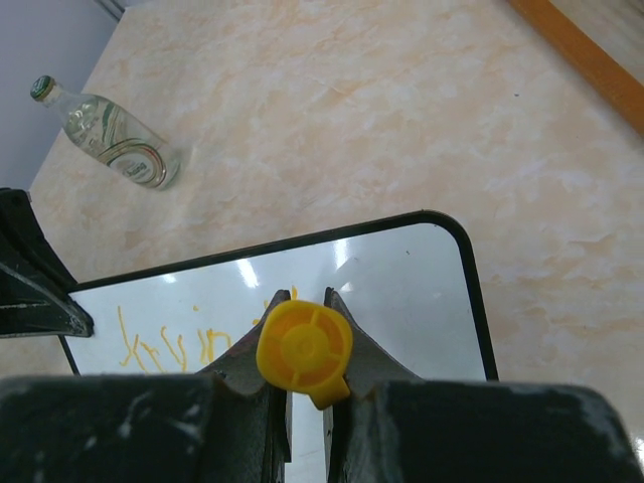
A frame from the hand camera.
the spot at x=411, y=359 camera range = 20 centimeters
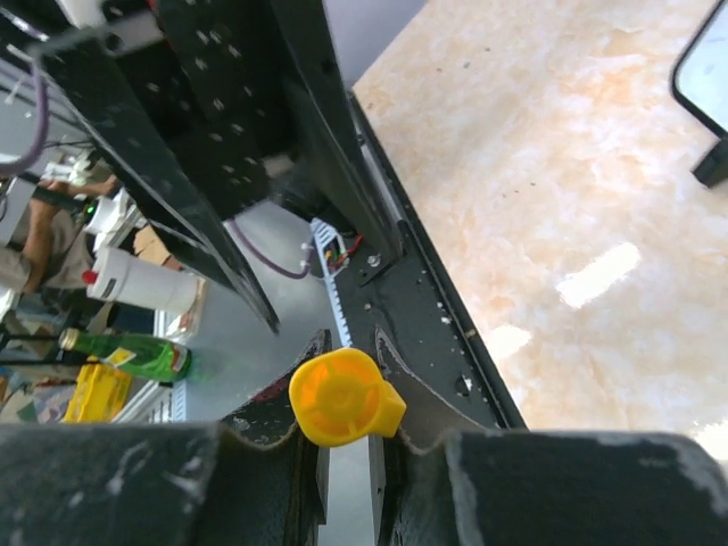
the spot at x=192, y=16 camera range = 16 centimeters
